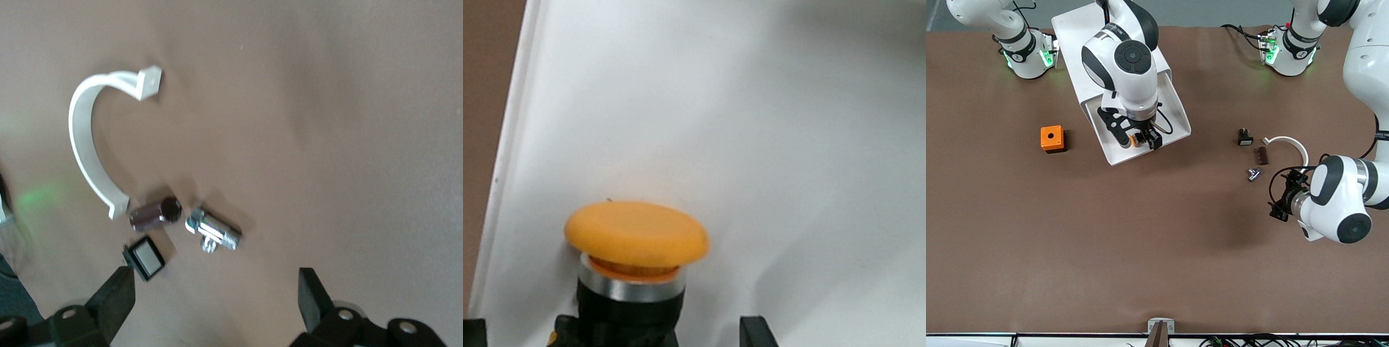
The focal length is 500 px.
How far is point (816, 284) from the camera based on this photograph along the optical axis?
6.89 inches

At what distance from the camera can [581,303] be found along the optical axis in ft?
0.46

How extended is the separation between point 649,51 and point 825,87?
0.06m

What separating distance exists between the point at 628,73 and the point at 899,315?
0.405 feet

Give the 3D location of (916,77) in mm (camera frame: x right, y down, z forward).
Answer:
(69, -30, 162)

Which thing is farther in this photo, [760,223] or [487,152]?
[487,152]

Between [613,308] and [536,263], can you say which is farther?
[536,263]

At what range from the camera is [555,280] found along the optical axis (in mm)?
164

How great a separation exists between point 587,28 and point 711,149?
5.5 centimetres

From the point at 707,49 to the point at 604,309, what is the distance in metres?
0.08

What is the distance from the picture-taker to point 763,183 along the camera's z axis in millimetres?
167

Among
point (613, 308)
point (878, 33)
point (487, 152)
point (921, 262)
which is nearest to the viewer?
point (613, 308)

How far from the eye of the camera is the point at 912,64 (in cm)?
16.0

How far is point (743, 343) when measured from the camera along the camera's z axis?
151 mm

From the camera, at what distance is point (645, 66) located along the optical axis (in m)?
0.15

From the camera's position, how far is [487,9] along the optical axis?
333 mm

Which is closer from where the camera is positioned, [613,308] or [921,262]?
[613,308]

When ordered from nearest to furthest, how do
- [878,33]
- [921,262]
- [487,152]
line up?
[878,33], [921,262], [487,152]

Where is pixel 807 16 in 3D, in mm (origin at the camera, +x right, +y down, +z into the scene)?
(34, -48, 154)

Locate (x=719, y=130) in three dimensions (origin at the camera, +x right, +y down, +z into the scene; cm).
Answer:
(0.8, -1.4, 16.3)

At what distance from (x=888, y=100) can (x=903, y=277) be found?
0.06 metres

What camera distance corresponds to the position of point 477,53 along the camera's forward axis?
0.34 meters

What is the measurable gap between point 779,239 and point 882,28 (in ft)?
0.24
